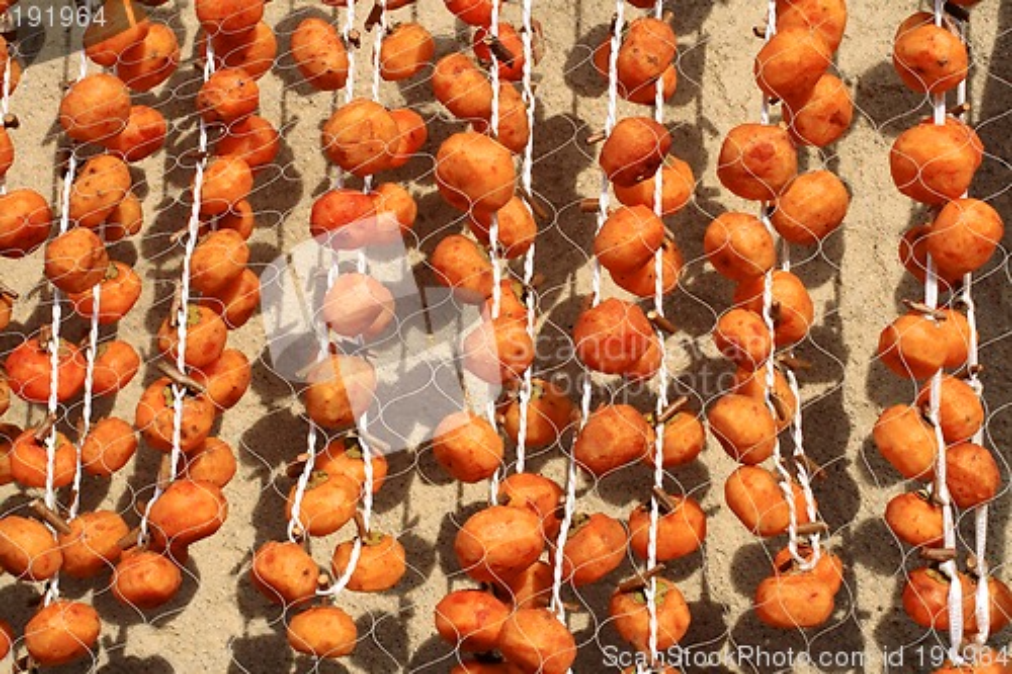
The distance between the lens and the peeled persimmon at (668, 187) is 5 ft.
